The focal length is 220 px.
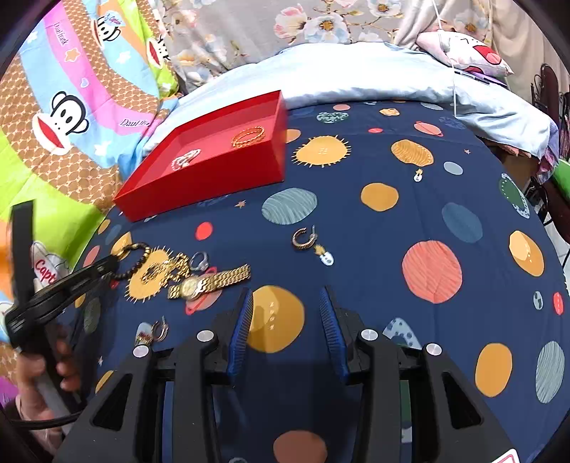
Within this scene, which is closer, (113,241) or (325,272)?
(325,272)

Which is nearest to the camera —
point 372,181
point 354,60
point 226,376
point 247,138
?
point 226,376

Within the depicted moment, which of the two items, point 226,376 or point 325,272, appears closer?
point 226,376

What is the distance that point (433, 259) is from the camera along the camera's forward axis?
0.425 feet

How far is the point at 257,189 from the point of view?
8.86 inches

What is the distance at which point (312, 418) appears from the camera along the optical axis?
0.09 m

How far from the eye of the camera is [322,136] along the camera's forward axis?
10.64 inches

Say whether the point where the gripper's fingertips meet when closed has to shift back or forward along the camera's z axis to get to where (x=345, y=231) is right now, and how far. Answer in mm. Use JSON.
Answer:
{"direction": "forward", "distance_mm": 36}

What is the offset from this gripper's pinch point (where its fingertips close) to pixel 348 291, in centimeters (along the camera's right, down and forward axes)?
(3.8, -0.4, 0.6)

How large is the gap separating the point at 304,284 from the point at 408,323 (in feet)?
0.24

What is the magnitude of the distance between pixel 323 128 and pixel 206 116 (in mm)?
244

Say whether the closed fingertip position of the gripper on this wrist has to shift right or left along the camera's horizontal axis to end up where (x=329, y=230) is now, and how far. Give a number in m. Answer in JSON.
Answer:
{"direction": "right", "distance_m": 0.032}

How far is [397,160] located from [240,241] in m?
0.18

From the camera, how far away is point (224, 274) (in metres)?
0.17

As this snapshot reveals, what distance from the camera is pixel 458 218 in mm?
142

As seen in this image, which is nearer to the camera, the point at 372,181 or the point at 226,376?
the point at 226,376

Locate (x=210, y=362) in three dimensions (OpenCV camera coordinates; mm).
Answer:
(-27, 44, 67)

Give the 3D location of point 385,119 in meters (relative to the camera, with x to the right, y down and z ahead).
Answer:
(0.151, -0.184, 0.275)

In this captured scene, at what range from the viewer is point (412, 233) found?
14.7cm

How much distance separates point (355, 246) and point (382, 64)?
0.68 metres

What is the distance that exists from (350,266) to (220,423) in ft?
0.45

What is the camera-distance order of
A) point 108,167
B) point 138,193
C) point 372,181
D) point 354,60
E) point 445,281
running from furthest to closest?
point 354,60, point 108,167, point 138,193, point 372,181, point 445,281

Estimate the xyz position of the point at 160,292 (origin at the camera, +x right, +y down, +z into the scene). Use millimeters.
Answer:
(-116, 48, 176)

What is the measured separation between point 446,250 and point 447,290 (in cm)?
3.2

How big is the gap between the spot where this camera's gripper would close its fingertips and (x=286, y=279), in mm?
25

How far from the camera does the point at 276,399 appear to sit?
0.336 ft

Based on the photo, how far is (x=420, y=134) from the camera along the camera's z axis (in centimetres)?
23.3
